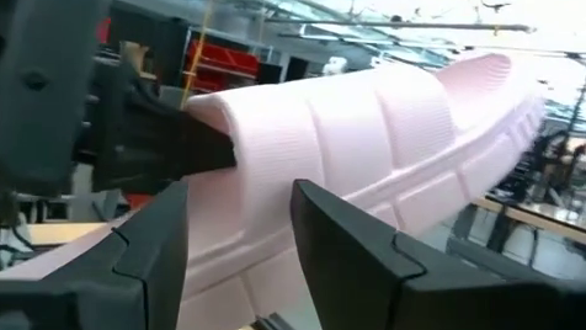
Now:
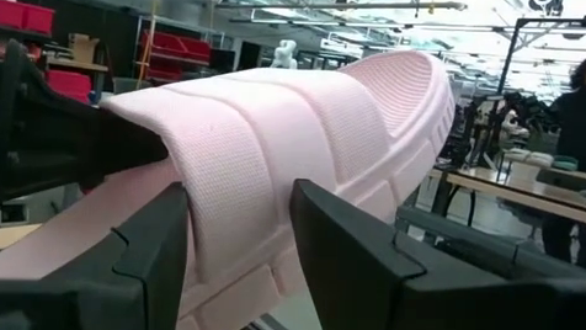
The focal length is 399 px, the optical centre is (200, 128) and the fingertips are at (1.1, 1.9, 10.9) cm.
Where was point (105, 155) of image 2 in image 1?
[186, 155]
